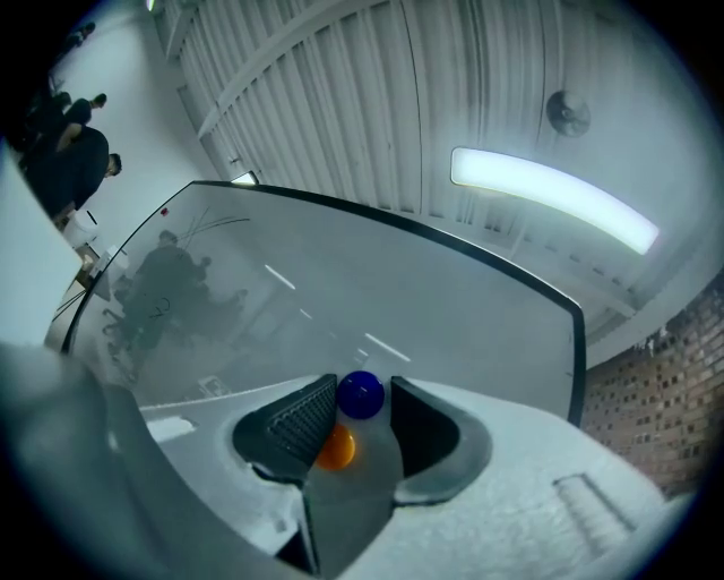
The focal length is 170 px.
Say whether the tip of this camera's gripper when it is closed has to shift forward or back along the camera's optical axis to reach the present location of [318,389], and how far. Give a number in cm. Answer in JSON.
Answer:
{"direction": "back", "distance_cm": 2.6}

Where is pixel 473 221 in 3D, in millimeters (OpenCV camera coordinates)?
(879, -556, 1172)

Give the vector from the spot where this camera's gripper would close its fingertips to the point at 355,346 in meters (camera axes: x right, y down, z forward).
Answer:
(0.002, -0.015, 0.010)

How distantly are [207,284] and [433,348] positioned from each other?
0.237 meters

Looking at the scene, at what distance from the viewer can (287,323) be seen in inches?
4.89

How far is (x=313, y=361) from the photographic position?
0.112 m

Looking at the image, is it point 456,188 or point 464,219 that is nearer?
point 456,188

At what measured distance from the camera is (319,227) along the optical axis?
18.7 cm

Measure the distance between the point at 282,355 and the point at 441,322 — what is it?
0.121 meters

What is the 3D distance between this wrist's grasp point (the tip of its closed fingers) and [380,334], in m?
0.032

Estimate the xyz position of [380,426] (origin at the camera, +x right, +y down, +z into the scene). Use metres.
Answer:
(0.010, 0.078, 0.084)

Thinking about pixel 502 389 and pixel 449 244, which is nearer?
pixel 502 389

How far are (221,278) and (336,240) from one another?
0.449 feet

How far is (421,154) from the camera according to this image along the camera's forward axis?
1.009 m

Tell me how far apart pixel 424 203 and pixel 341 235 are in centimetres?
142.3

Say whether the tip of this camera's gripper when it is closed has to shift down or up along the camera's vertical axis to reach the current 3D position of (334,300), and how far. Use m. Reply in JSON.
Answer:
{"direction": "up", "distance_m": 0.046}

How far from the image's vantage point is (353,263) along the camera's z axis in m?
0.155

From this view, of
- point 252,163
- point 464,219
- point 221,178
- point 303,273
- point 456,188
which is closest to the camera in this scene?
point 303,273

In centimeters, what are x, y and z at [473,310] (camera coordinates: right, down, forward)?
(8.8, 1.6, 12.2)

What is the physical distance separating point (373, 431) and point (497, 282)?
0.161 meters

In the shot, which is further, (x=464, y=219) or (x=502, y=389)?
(x=464, y=219)

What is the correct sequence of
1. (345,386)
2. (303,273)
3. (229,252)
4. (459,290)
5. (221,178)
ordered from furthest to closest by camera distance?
1. (221,178)
2. (229,252)
3. (303,273)
4. (459,290)
5. (345,386)

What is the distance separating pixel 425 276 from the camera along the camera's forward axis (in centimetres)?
14.2

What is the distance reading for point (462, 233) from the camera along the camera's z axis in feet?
3.854

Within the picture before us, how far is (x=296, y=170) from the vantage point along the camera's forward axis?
5.657 ft

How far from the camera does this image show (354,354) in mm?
114

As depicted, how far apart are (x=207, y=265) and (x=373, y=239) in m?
0.209
